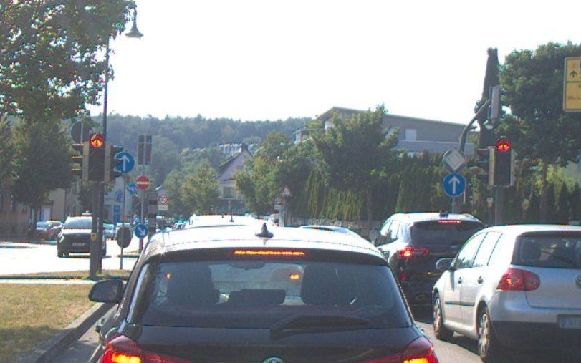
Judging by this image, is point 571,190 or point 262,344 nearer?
point 262,344

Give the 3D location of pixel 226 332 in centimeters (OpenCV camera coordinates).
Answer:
(-27, 61, 486)

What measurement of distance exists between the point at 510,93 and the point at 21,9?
40221mm

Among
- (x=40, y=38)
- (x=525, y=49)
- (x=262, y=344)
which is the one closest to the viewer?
(x=262, y=344)

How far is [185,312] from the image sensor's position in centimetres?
509

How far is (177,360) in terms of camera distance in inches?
191

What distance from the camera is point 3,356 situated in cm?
1112

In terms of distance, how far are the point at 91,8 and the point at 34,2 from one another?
2.34m

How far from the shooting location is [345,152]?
203 ft

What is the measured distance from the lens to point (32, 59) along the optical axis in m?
15.8

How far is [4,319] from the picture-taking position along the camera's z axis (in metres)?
15.6

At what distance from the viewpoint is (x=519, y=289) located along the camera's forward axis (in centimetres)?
1223

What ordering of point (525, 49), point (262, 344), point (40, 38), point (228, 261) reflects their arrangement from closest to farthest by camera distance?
1. point (262, 344)
2. point (228, 261)
3. point (40, 38)
4. point (525, 49)

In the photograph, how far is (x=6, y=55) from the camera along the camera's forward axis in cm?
1666

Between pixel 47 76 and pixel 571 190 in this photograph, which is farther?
pixel 571 190

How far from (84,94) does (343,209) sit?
52.8 m

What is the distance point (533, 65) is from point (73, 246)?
76.6 feet

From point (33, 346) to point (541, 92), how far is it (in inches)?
1754

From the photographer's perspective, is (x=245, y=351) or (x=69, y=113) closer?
(x=245, y=351)

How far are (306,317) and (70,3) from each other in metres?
11.9

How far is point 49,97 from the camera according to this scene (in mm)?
18986

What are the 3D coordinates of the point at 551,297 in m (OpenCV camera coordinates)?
(2.70, 1.16, 12.19)

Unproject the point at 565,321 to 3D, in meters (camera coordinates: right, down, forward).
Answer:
(2.84, 1.39, 12.17)
